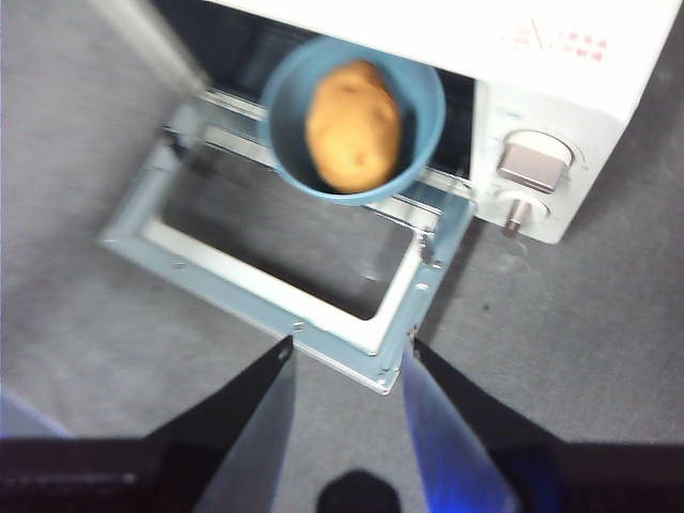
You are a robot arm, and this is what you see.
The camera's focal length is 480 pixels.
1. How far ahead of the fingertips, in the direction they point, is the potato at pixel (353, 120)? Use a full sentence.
Along the tool axis, the potato at pixel (353, 120) sits beyond the tool tip by 20.5 cm.
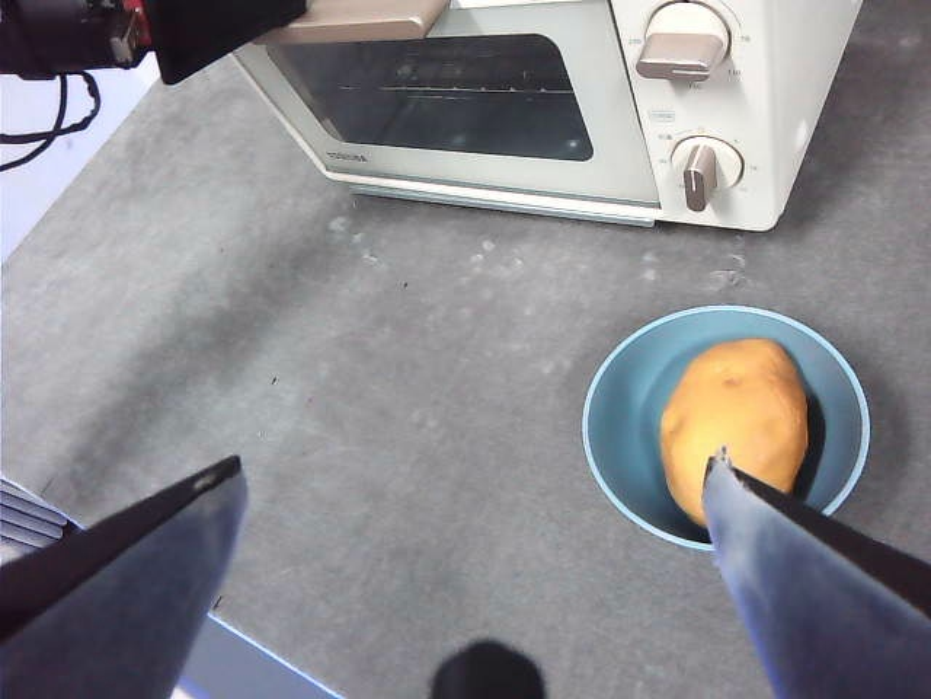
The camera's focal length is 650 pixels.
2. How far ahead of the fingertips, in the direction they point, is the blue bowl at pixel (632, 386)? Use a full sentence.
Along the tool axis, the blue bowl at pixel (632, 386) sits beyond the tool tip by 20.4 cm.
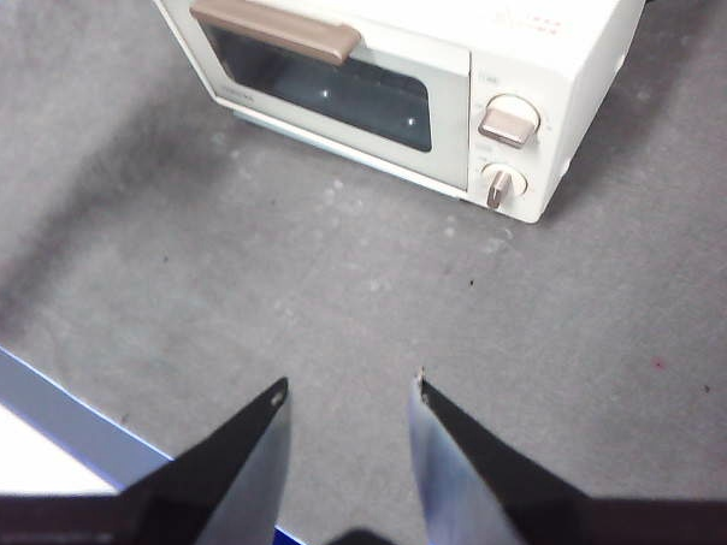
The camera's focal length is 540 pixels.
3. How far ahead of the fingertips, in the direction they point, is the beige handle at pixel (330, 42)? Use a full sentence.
Along the tool axis, the beige handle at pixel (330, 42) sits beyond the tool tip by 28.4 cm.
